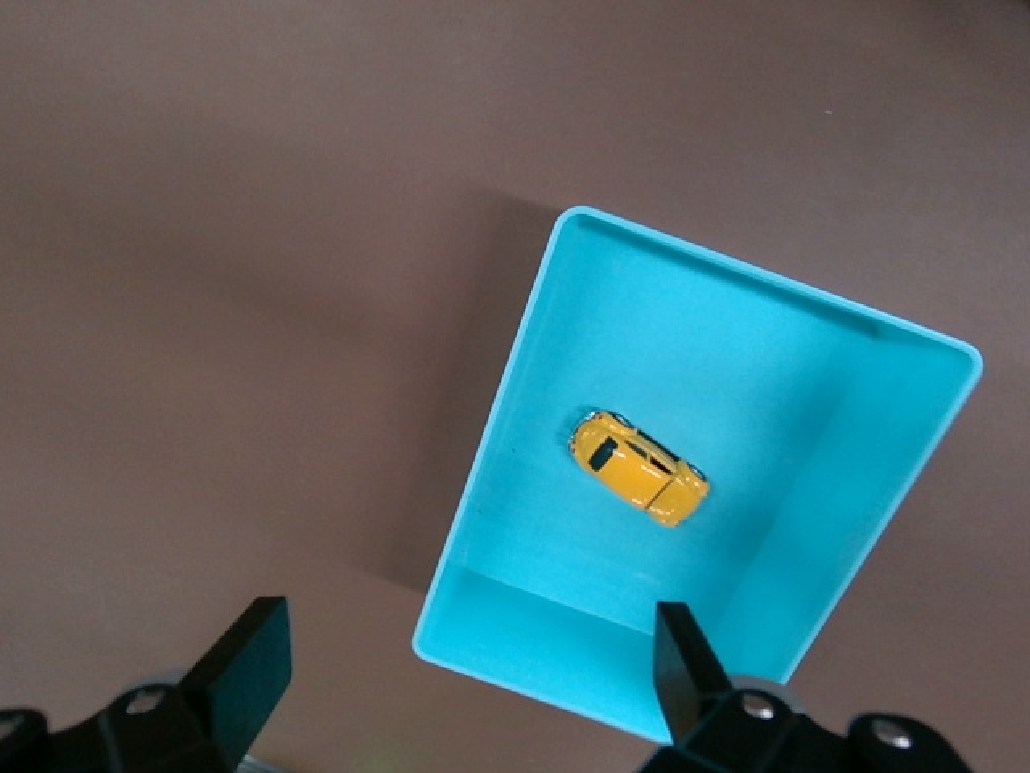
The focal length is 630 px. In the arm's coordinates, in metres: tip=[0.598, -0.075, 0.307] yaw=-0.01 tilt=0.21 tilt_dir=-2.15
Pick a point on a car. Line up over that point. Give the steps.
Car: at (623, 458)
Spot straight below the gripper: (547, 348)
Gap right in the picture: about 0.056 m
Gap up in the picture: about -0.071 m
Picture right, in the arm's axes = (cos(yaw), sin(yaw)) = (cos(-0.01), sin(-0.01)) = (1.000, -0.010)
Picture up, in the arm's axes = (-sin(yaw), cos(yaw)) = (0.010, 1.000)
Move = gap right * picture right + gap up * picture up = 0.056 * (1.000, -0.010) + (-0.071) * (0.010, 1.000) = (0.055, -0.072) m
New position = tip + move = (0.598, -0.075) + (0.055, -0.072) = (0.653, -0.147) m
Distance to move = sqrt(0.055^2 + (-0.072)^2) = 0.091 m
Lined up already (within 0.02 m)? 0.091 >= 0.02, so no
